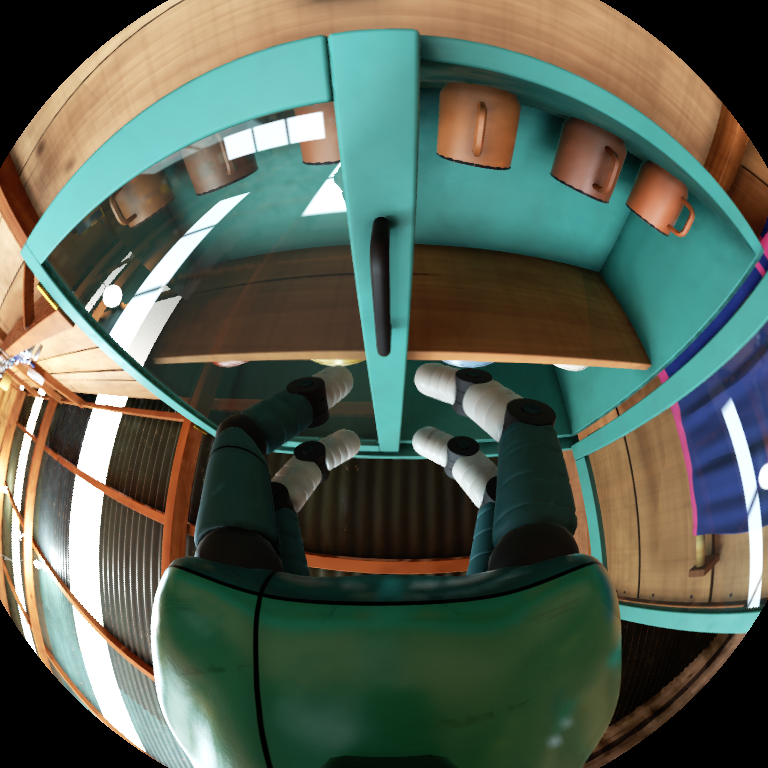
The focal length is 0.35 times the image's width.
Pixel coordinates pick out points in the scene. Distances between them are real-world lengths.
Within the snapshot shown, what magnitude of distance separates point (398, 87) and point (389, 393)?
0.954ft

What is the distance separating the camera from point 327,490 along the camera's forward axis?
1.09m

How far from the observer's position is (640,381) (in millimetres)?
317

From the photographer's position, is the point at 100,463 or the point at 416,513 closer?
the point at 416,513

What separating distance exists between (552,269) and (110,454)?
2567 mm

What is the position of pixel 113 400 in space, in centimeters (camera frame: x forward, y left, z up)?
(137.9, 224.4, -13.7)

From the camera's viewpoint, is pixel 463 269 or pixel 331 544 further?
pixel 331 544

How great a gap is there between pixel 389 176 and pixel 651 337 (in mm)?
489

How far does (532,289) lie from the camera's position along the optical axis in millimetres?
360

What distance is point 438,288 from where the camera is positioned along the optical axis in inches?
14.06

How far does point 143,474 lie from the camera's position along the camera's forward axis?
1.11m

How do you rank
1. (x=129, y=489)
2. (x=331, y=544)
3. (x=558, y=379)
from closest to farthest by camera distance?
(x=558, y=379) < (x=331, y=544) < (x=129, y=489)

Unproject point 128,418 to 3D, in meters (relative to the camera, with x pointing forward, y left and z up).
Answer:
(1.294, 1.875, -0.253)

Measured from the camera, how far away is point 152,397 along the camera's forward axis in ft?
3.64

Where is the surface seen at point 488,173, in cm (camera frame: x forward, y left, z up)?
(29.1, -15.8, 31.8)

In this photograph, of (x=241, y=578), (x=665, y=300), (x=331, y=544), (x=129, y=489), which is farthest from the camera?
(x=129, y=489)

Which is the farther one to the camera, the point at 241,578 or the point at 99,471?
the point at 99,471

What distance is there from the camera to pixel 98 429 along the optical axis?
4.078 feet

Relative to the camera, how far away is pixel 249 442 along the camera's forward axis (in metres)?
0.07

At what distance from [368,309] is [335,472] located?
105.7 cm

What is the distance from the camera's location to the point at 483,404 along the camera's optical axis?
0.299ft

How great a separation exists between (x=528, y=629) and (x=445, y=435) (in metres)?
0.11

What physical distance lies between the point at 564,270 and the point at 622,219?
17.9 cm
